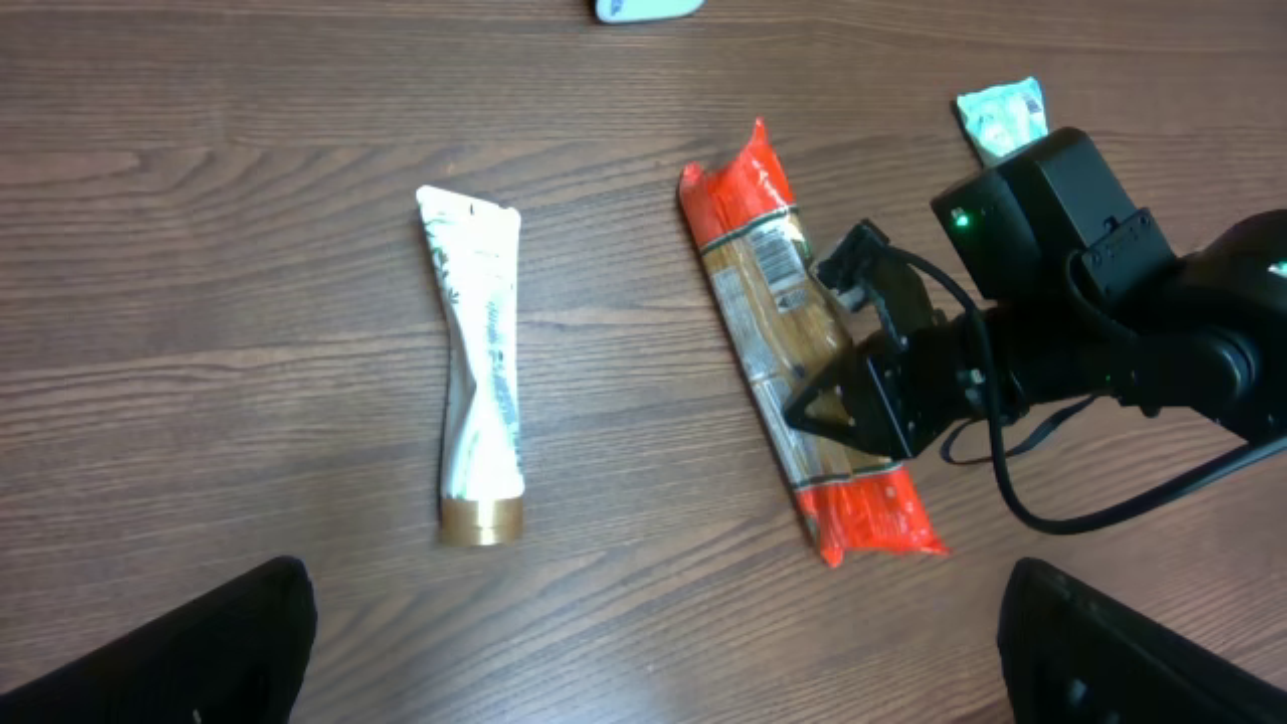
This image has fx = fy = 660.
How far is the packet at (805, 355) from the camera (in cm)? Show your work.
Actual size ≈ 7.4 cm
Edges: (747, 380), (847, 338)
Size in pixels = √((847 − 747)² + (380 − 338)²) = 108 px
Depth = focal length × actual size ÷ size in pixels = 660 × 7.4 ÷ 108 = 45.2 cm
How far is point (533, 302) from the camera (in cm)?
44.0
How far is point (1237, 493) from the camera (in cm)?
61.4
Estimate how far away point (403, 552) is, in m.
0.398
